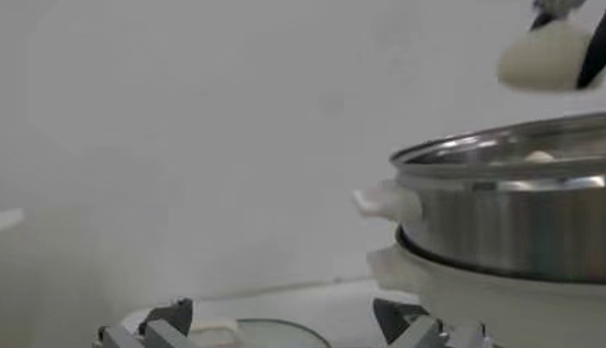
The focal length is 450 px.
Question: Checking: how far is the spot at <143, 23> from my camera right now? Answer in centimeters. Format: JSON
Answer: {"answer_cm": 67.1}

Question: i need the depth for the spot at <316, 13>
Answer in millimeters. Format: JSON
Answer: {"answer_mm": 672}

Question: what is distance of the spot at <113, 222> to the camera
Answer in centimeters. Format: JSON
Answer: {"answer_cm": 71.1}

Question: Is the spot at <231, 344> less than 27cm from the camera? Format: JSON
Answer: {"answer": false}

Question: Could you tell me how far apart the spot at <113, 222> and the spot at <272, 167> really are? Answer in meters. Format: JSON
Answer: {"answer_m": 0.278}

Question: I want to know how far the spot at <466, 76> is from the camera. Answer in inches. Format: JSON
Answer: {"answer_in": 26.9}

